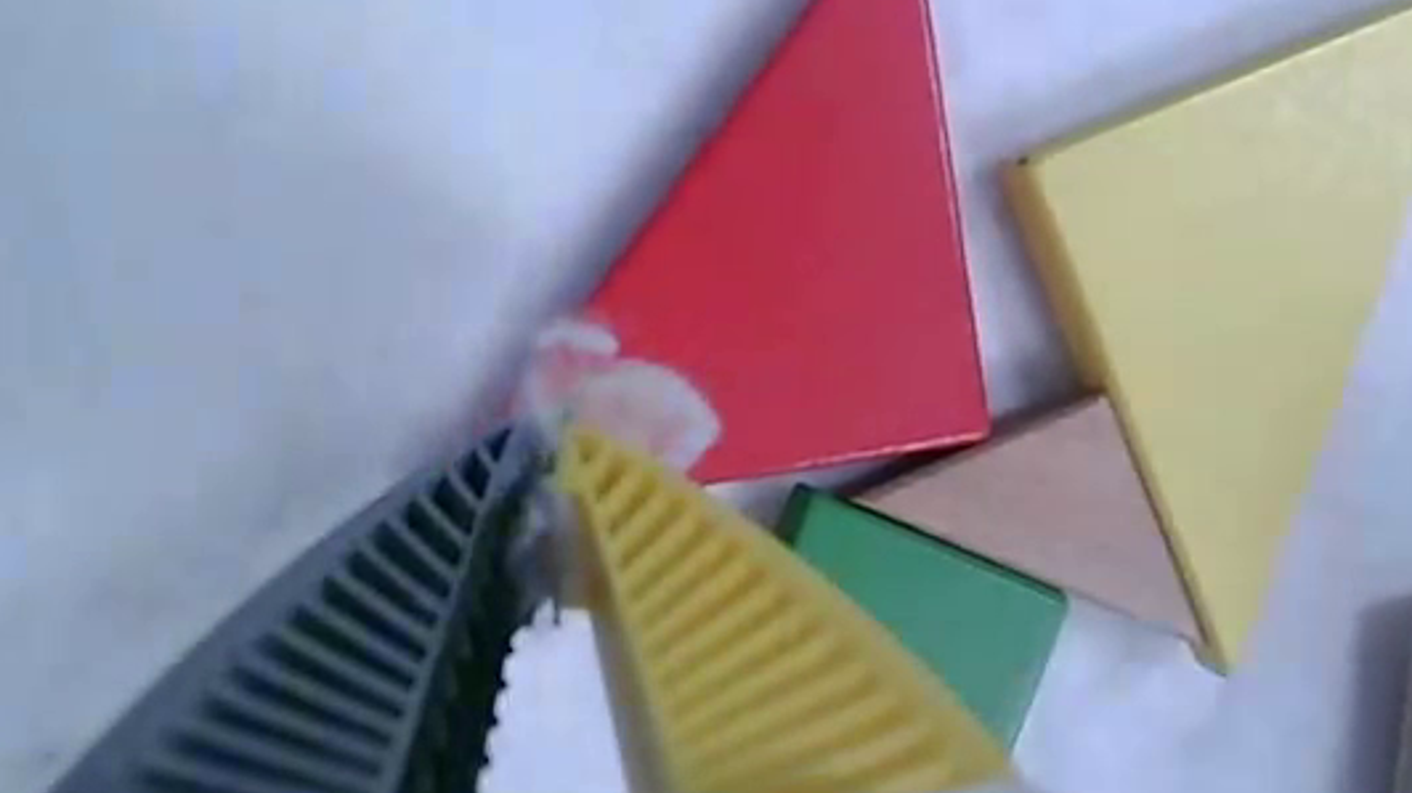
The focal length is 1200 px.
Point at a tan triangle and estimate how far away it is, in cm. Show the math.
Position in the image: (1052, 505)
Opposite edges: (1028, 572), (1103, 396)
Size in the image = sqrt((1103 - 1028)^2 + (572 - 396)^2) = 191 px
Actual size ≈ 2.3 cm
Depth = focal length * actual size / size in the image = 1200 * 2.3 / 191 = 14.5 cm
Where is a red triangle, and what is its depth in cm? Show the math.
Position in the image: (813, 253)
Opposite edges: (646, 218), (953, 174)
Size in the image = sqrt((953 - 646)^2 + (218 - 174)^2) = 310 px
Actual size ≈ 3.7 cm
Depth = focal length * actual size / size in the image = 1200 * 3.7 / 310 = 14.3 cm
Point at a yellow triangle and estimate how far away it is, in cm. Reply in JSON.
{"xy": [1232, 266], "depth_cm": 14.5}
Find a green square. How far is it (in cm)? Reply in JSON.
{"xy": [940, 600], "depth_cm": 14.2}
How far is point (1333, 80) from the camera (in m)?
0.15
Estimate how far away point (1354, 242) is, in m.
0.15
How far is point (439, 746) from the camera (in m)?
0.09
